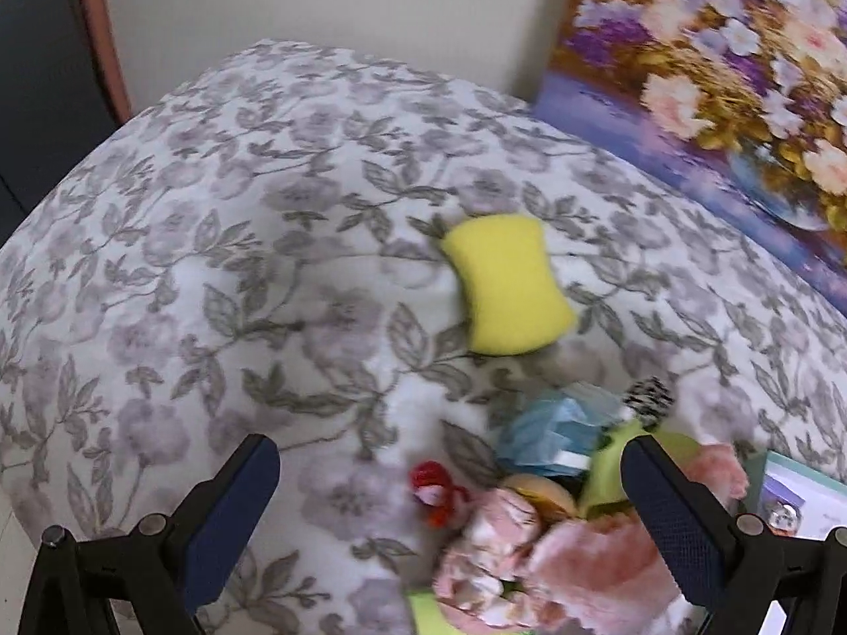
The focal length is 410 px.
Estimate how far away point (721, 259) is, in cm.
36.8
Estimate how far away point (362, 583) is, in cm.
20.3
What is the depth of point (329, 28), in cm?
50.6
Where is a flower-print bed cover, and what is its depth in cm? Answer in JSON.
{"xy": [237, 269], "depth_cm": 29.7}
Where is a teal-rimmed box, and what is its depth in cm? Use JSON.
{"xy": [756, 466], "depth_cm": 23.8}
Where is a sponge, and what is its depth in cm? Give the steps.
Position in the image: (521, 311)
Edges: (490, 215), (527, 351)
Size in pixels = √((527 - 490)² + (351 - 215)²) = 141 px
Actual size ≈ 10.1 cm
Distance = focal length · actual size / size in pixels = 410 · 10.1 / 141 = 29.4 cm
